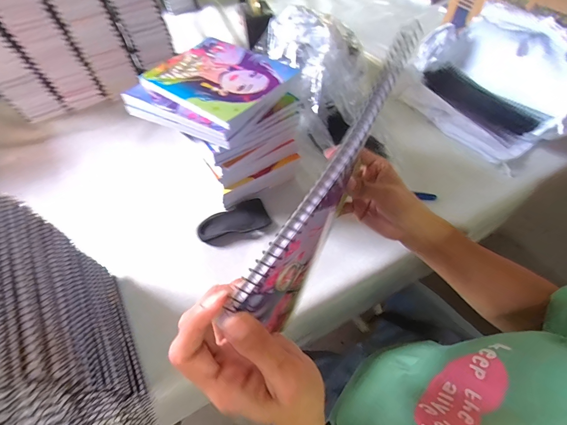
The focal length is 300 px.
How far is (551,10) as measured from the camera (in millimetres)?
510

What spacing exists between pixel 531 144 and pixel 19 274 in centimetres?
74.6

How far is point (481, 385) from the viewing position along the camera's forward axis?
0.258 meters

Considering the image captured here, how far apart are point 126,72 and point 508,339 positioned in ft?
2.779

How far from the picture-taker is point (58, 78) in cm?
66.4

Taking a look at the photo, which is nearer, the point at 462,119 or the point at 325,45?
the point at 325,45

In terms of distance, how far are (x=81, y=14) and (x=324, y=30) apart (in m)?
0.490

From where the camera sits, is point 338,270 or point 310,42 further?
point 310,42

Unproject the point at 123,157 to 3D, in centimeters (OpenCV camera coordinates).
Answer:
(-34.1, -11.6, 62.9)

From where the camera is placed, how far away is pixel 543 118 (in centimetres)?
55.8

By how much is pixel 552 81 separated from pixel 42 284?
0.869 m

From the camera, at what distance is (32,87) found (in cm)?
65.8

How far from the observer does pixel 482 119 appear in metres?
0.575

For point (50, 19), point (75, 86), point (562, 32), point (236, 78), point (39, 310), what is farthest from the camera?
point (75, 86)

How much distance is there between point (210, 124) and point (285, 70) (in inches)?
5.28

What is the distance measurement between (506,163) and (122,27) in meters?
0.809

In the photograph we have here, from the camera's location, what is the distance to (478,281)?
0.335 m

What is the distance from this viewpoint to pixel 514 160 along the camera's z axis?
50.8 cm

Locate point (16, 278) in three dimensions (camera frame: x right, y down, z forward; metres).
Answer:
(-0.217, 0.054, 0.241)

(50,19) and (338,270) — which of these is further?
(50,19)

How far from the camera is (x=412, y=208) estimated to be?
1.070 feet

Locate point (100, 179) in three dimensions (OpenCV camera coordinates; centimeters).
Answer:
(-37.2, -6.7, 60.3)

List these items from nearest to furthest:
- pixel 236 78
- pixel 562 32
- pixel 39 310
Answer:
1. pixel 39 310
2. pixel 236 78
3. pixel 562 32
